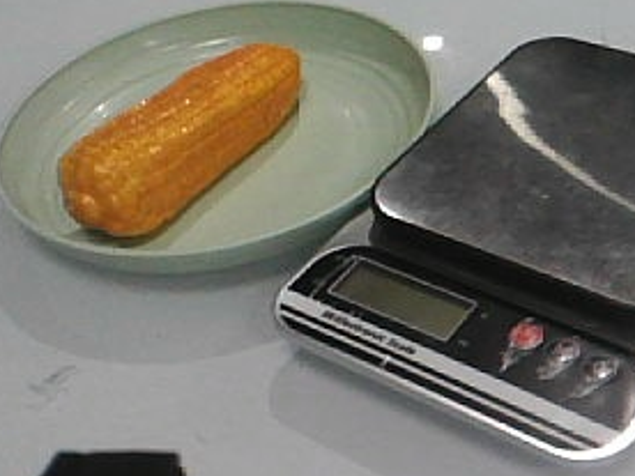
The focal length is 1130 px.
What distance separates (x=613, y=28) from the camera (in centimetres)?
57.4

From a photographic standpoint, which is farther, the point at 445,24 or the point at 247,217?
the point at 445,24

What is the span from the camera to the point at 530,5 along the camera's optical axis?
606 mm

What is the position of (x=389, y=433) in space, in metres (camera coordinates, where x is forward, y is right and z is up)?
(0.397, 0.025, -0.068)

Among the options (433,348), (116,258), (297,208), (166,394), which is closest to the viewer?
(433,348)

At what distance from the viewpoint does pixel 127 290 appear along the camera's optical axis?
1.577 feet

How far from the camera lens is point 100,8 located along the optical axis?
2.242 ft

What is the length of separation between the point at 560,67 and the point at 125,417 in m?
0.230

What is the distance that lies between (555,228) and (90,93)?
267mm

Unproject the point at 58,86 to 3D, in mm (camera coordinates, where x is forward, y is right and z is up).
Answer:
(565, -123, 73)

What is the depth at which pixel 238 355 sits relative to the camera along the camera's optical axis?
0.441m

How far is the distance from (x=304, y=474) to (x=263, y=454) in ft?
0.061

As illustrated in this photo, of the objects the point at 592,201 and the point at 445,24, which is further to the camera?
the point at 445,24

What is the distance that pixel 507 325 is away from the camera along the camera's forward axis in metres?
0.390

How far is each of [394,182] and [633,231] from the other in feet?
0.316

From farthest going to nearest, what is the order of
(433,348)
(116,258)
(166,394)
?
(116,258), (166,394), (433,348)

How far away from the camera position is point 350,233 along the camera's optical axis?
445 millimetres

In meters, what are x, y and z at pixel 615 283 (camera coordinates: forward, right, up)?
(0.377, 0.101, -0.016)

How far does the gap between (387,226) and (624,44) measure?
0.206 metres

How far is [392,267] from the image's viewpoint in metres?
0.424

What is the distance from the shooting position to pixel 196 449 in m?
0.408

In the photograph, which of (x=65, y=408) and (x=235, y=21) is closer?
(x=65, y=408)
